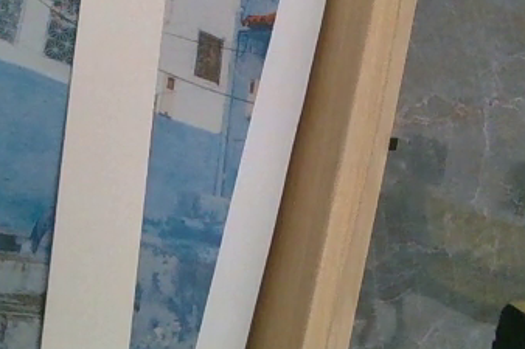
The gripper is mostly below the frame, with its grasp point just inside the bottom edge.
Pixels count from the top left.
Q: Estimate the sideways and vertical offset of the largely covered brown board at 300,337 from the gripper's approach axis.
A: right by 3.1 cm / down by 6.1 cm
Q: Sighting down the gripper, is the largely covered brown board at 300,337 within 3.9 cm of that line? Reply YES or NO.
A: NO
